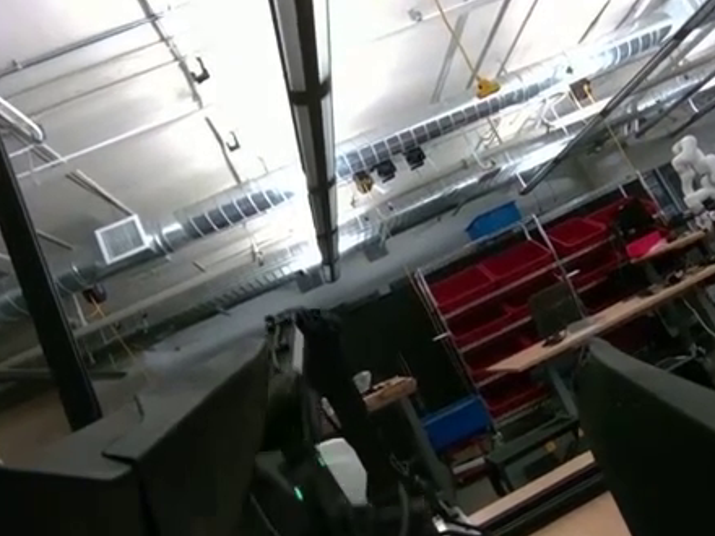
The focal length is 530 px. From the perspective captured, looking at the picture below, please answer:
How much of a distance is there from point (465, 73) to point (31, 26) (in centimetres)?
300.2

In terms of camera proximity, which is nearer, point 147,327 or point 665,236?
point 665,236

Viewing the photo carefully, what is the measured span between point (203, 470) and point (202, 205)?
13.440 feet

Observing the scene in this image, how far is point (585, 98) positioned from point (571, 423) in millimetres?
3604

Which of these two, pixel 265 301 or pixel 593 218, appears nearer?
pixel 593 218

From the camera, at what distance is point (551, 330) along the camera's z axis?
3.638 meters

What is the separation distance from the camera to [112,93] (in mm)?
2977

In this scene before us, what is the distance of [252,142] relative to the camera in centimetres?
389.1

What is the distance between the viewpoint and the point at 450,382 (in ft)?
14.822

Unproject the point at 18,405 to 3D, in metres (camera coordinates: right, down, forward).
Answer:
(-3.082, 1.248, 4.841)

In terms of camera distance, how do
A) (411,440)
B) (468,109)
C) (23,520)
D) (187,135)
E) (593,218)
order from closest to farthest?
(23,520) → (411,440) → (187,135) → (468,109) → (593,218)

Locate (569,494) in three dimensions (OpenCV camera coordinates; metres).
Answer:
(0.316, 0.338, 0.768)

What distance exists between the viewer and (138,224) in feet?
12.813

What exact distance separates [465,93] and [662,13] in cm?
180.1

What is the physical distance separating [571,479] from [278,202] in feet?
11.321

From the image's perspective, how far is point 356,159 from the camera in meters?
4.168

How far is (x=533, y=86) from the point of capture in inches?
166.91

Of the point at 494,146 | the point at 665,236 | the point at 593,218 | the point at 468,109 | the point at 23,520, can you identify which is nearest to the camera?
the point at 23,520

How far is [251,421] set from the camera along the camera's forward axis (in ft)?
0.307

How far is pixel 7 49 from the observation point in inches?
96.44

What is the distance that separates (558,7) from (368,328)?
3071mm

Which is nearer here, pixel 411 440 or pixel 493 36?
pixel 411 440

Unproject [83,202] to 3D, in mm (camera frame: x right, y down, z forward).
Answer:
(-1940, -468, 3762)
